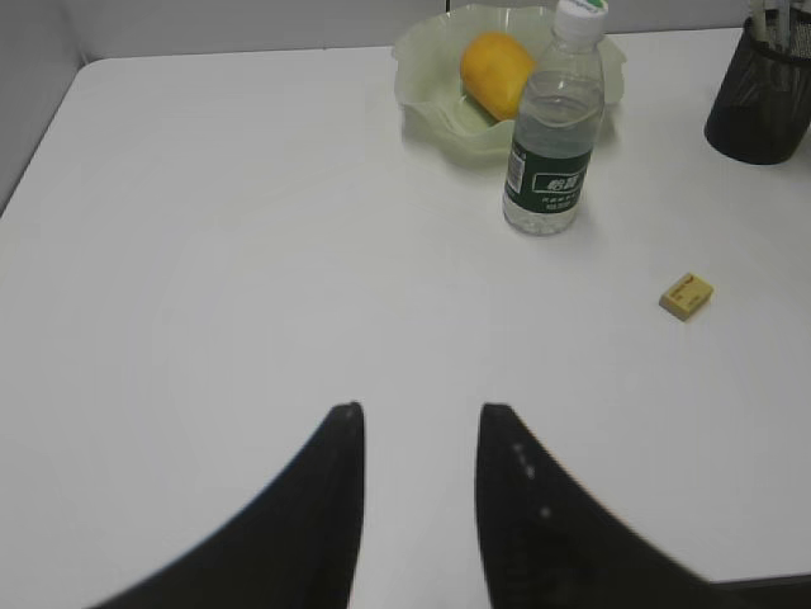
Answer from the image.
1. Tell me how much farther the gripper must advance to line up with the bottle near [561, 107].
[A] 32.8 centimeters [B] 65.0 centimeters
A
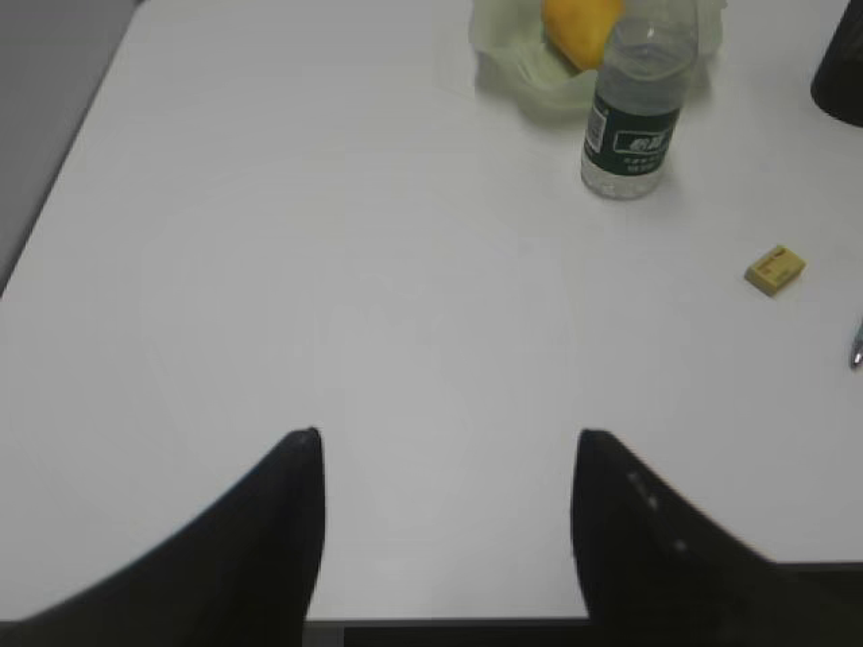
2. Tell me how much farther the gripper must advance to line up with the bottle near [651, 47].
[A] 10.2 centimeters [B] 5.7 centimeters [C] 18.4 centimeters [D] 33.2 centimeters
D
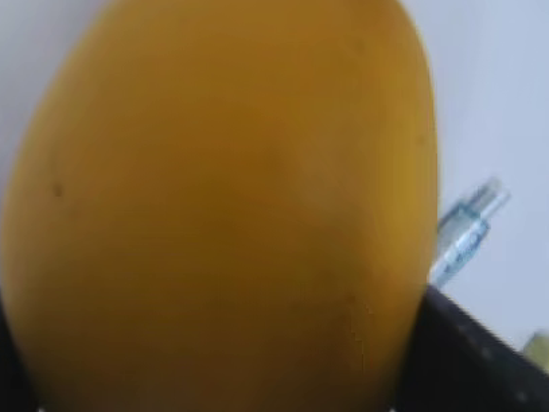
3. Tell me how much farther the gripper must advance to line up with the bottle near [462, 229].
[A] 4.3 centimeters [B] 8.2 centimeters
B
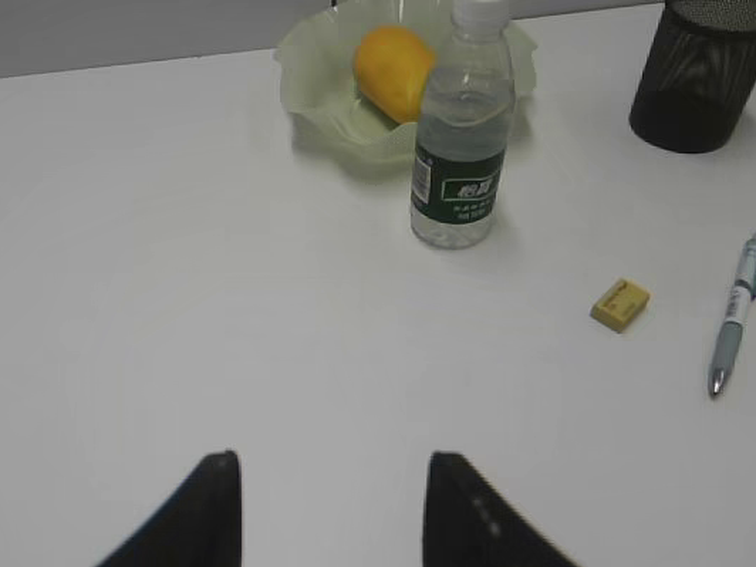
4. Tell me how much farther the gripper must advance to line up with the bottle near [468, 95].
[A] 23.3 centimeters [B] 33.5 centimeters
B
